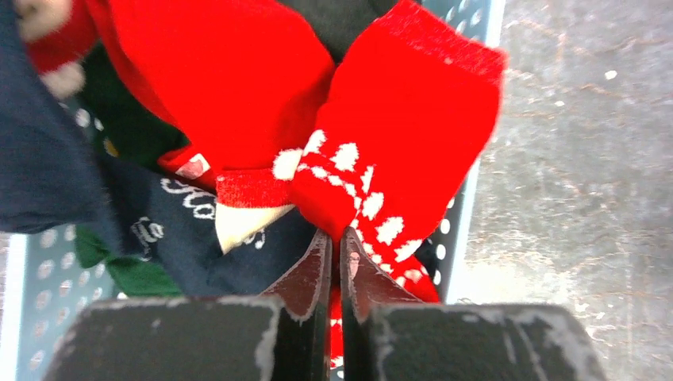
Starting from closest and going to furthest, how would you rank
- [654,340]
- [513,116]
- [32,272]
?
1. [32,272]
2. [513,116]
3. [654,340]

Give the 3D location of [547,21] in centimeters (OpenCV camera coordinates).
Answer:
(16.6, -13.8, 27.6)

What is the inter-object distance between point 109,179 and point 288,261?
87mm

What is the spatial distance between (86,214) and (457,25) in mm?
214

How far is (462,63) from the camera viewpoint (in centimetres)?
15.8

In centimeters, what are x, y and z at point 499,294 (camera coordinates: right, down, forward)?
(13.1, 8.5, 28.5)

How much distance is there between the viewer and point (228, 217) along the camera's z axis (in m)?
0.17

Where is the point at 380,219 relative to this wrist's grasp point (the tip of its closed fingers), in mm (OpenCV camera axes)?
(19, -6, 5)

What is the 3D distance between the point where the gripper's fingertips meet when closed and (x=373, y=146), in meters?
0.04

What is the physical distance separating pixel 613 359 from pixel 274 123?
366 mm

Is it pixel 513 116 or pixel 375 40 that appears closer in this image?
pixel 375 40

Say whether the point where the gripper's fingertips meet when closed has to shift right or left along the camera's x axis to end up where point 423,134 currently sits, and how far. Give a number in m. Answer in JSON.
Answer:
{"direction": "right", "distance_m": 0.039}

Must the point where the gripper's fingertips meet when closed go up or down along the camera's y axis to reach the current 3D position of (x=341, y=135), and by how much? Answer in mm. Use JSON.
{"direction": "up", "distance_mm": 43}

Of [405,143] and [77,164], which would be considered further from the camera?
[405,143]

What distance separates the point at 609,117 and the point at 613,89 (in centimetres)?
2.4

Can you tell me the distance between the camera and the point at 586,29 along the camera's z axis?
11.12 inches

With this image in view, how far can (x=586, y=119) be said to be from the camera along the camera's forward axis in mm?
288

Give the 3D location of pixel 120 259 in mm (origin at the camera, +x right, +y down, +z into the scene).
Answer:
(-125, 38, 192)

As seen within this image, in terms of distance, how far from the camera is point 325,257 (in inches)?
4.17

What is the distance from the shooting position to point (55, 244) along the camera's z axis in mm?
165

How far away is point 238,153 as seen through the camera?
16.2 centimetres

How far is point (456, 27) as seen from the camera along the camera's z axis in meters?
0.21

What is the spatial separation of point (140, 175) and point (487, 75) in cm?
16.6

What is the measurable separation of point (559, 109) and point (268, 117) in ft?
0.82

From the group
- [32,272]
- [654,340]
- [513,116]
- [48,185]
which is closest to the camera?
[48,185]

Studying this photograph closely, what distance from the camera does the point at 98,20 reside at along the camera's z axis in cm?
13.9

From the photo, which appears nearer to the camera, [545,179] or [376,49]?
[376,49]
